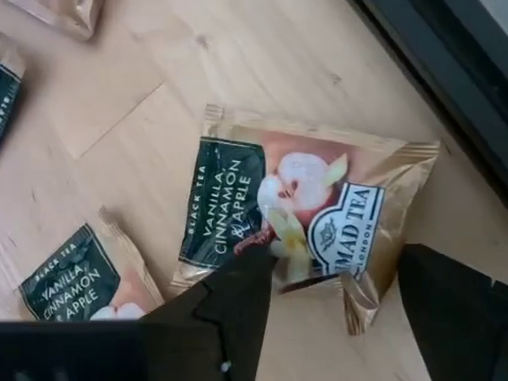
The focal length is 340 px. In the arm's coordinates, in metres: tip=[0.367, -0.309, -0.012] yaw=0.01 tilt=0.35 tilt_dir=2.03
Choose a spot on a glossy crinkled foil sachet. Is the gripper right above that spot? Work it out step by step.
Glossy crinkled foil sachet: at (301, 216)
Spot straight below the gripper: (335, 250)
Offset right in the picture ≈ -0.008 m
Offset up in the picture ≈ 0.012 m
Picture right, in the arm's axes = (cos(yaw), sin(yaw)) = (cos(0.01), sin(0.01)) = (1.000, 0.010)
Picture up, in the arm's axes = (-sin(yaw), cos(yaw)) = (-0.010, 1.000)
Move = offset right * picture right + offset up * picture up = -0.008 * (1.000, 0.010) + 0.012 * (-0.010, 1.000) = (-0.008, 0.012) m
Goal = tip + move = (0.367, -0.309) + (-0.008, 0.012) = (0.359, -0.297) m
Distance to move = sqrt((-0.008)^2 + 0.012^2) = 0.014 m
Lined up (within 0.02 m)? 0.014 < 0.02, so yes
